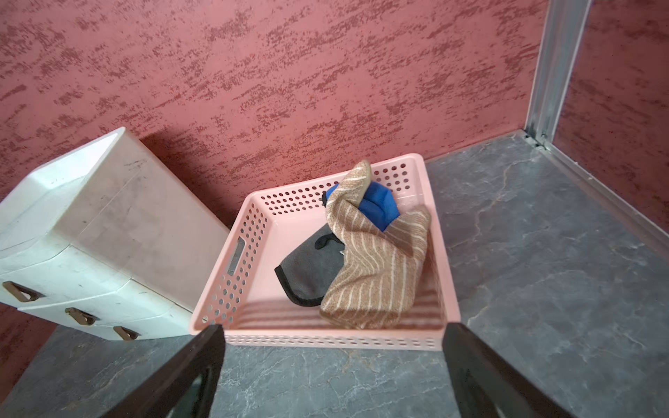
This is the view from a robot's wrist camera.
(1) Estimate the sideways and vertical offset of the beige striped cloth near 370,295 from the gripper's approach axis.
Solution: right 0.046 metres; down 0.125 metres
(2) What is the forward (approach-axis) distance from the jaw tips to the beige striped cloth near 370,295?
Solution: ~0.143 metres
